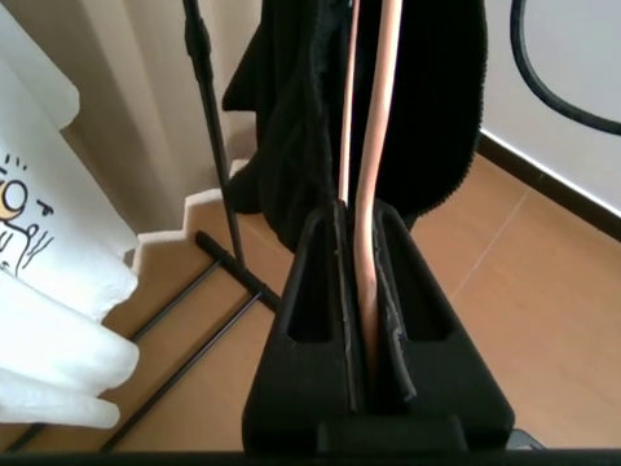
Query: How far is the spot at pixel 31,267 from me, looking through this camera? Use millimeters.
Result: Around 614 mm.
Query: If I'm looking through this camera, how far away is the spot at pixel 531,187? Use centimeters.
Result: Around 150.8 cm.
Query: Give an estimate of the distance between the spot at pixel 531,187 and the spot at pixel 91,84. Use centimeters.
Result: Around 140.1 cm.
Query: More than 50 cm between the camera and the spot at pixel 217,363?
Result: Yes.
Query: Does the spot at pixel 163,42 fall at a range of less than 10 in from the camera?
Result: No.
